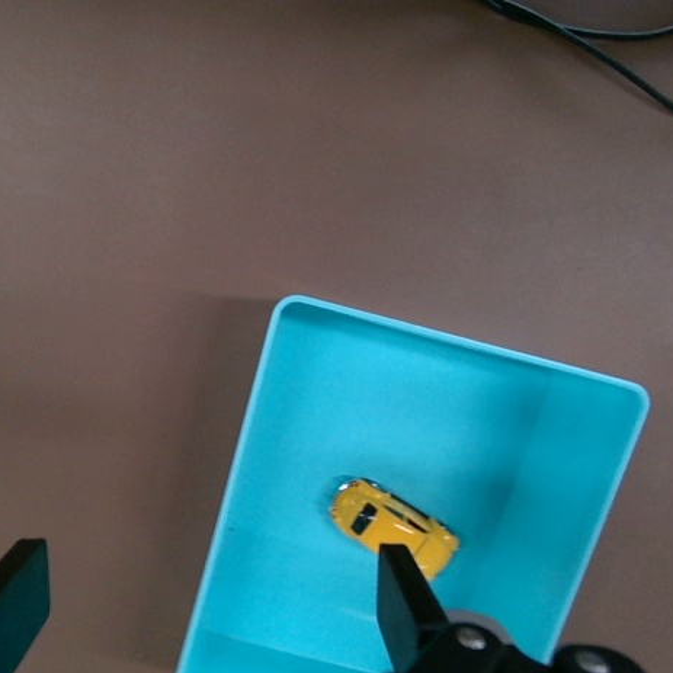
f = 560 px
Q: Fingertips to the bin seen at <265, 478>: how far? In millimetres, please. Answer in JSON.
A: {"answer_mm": 312}
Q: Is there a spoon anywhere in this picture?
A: No, there isn't.
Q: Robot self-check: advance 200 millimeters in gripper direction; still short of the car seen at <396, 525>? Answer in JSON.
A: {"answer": true}
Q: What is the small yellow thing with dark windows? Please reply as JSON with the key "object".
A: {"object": "toy car"}
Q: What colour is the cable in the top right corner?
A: Black
